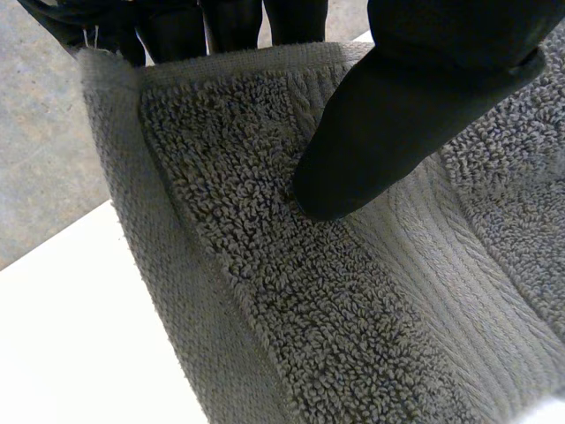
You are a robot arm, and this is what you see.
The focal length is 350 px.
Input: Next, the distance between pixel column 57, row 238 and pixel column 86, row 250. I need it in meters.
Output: 0.111 m
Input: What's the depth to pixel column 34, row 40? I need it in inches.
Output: 19.5 in
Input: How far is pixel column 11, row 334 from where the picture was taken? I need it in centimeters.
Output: 40.1 cm
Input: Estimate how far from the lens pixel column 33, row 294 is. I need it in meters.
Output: 0.456 m
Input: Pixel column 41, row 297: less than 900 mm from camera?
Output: yes
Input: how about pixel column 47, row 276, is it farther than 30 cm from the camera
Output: yes
